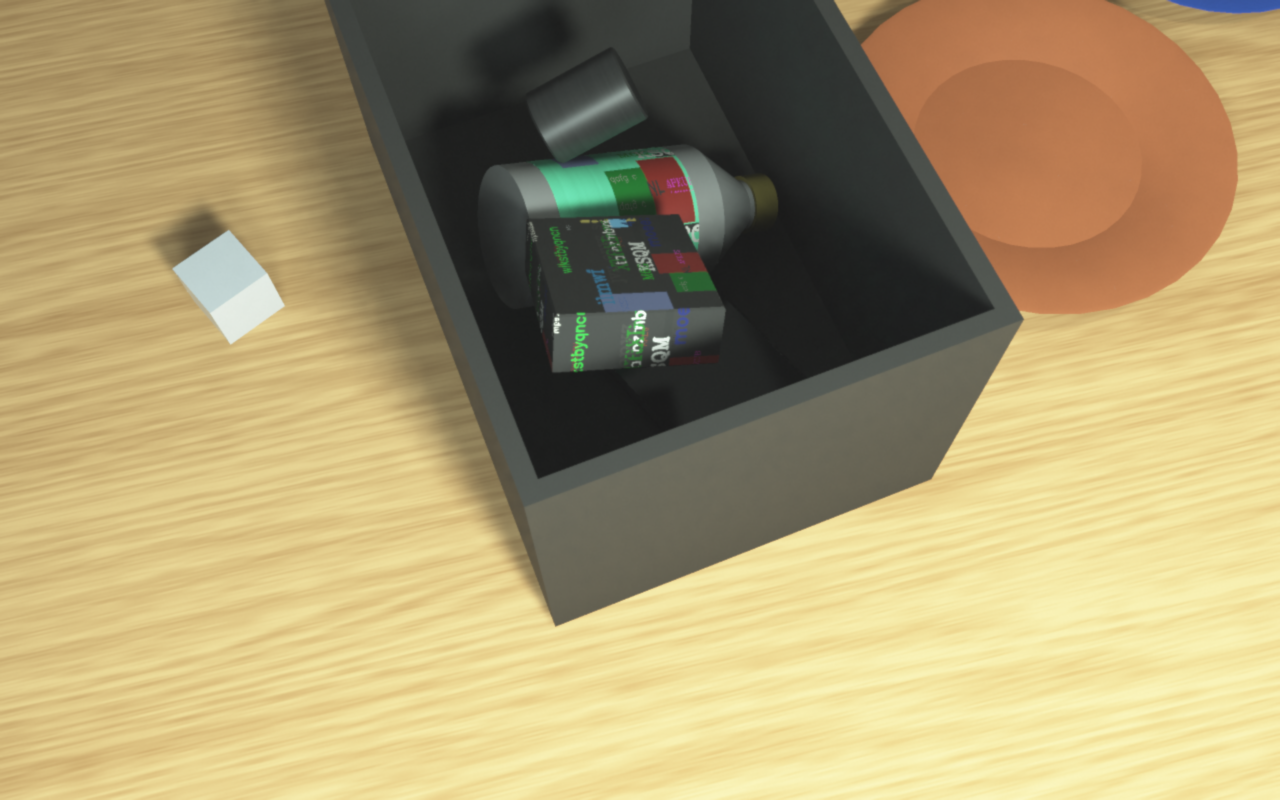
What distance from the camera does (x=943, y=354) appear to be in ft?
1.565

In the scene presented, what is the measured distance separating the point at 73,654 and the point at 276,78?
13.43 inches

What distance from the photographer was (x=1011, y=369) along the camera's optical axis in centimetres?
65.7

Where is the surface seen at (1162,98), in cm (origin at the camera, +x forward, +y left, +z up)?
(71.4, -29.4, 17.0)

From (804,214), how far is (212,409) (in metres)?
0.319

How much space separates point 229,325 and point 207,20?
0.218 metres

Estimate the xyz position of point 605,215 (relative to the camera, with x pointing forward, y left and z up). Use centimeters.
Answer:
(58.8, 1.6, 8.6)

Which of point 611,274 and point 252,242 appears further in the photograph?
point 252,242

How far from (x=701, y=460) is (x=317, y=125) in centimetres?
36.8

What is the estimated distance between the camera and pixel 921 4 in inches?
28.98

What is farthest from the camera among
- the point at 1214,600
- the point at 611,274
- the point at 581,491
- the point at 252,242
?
the point at 252,242

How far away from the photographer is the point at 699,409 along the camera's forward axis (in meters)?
0.636

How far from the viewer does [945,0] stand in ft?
2.422

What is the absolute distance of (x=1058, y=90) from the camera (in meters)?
0.726

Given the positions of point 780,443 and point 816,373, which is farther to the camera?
point 816,373

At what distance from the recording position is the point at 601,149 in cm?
71.1

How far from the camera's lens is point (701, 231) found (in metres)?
0.613
